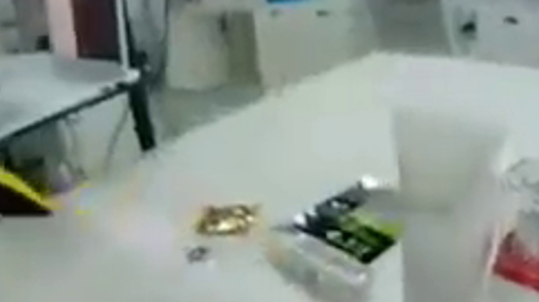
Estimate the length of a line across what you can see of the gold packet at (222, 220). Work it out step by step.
True span ≈ 7.0 cm
Edges: (197, 222), (257, 218)
Span in pixels = sqrt((257 - 197)^2 + (222 - 218)^2) = 60 px
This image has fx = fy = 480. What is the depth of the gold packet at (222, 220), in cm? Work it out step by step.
Distance = focal length * true span / span in pixels = 480 * 7.0 / 60 = 56.0 cm
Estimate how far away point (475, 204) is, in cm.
20.9
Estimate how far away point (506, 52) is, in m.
2.076
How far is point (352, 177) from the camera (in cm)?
58.4
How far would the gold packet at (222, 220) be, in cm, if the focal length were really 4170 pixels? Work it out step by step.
Distance = focal length * true span / span in pixels = 4170 * 7.0 / 60 = 486.5 cm
